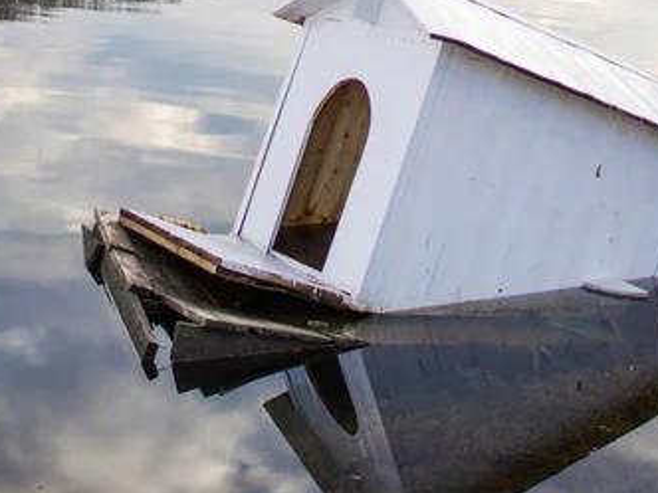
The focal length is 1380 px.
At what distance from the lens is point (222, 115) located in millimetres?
16207

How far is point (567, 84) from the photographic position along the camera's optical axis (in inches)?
398

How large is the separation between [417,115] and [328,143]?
8.34 feet

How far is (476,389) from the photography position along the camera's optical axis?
29.8 feet

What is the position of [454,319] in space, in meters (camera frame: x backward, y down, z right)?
(-10.07, 0.53, 0.91)

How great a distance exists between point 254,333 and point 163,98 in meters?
8.43

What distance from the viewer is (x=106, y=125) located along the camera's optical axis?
15339 mm

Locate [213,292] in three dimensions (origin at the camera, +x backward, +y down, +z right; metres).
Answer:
(-9.95, 0.33, -0.84)

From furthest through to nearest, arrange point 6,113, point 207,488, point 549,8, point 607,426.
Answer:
point 549,8 > point 6,113 > point 607,426 > point 207,488

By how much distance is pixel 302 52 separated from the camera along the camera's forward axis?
10757 millimetres

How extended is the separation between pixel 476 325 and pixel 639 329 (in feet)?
4.55

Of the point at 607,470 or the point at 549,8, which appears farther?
the point at 549,8

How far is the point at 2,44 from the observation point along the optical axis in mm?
20016

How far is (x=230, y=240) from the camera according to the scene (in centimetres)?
1054

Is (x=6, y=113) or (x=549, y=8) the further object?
(x=549, y=8)

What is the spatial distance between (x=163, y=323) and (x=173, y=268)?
1.80 ft

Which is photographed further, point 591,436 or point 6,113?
point 6,113

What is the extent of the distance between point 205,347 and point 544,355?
2.47 meters

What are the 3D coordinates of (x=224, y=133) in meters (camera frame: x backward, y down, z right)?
(-15.32, -1.25, -1.15)

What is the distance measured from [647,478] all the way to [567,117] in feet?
11.1

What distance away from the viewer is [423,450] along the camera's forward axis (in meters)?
8.09

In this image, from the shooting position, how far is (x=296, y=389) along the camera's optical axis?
880 cm

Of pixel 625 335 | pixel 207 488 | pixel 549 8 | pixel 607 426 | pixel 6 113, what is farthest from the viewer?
pixel 549 8
